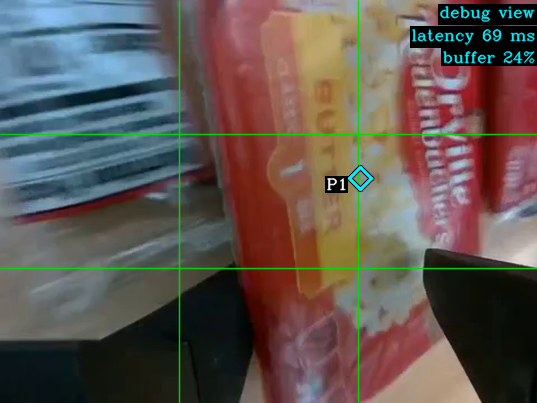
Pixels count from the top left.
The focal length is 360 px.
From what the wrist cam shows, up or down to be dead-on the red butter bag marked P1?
up
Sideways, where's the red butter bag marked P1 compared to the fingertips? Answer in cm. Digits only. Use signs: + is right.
0.4
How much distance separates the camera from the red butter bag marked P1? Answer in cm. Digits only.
9.9
